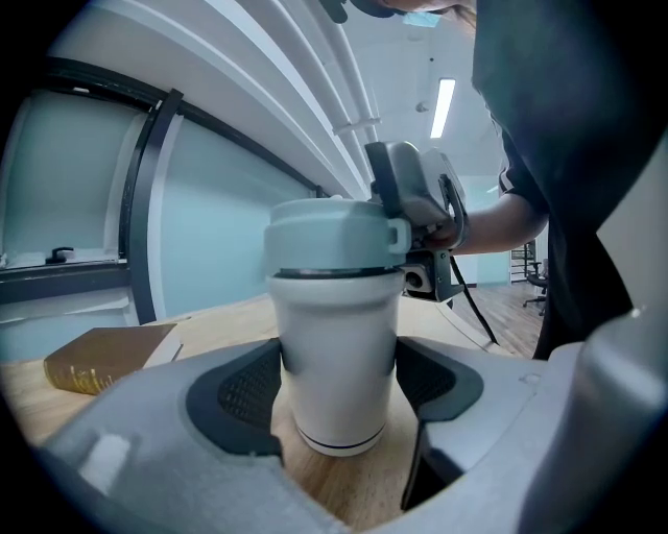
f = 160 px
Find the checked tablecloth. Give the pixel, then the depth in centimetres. not found
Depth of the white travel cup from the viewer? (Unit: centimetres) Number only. 7
